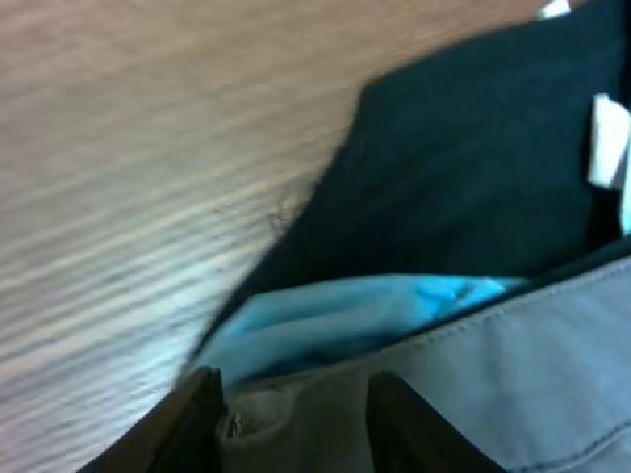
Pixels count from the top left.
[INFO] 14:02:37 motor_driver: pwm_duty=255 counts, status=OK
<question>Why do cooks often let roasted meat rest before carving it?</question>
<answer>Resting helps the meat hold on to its juices when it is cut.</answer>
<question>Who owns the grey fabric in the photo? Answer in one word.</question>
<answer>Unknown</answer>
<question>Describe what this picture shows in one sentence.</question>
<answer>A blurry close-up shows grey, black and light blue fabric items piled on a brown wood-grain surface, with dark gripper fingers at the bottom edge.</answer>
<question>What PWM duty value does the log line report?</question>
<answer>The log line reports a PWM duty of 255 counts.</answer>
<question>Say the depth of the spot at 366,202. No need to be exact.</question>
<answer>14 cm</answer>
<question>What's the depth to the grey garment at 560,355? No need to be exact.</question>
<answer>12 cm</answer>
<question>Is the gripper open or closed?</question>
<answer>The gripper is open.</answer>
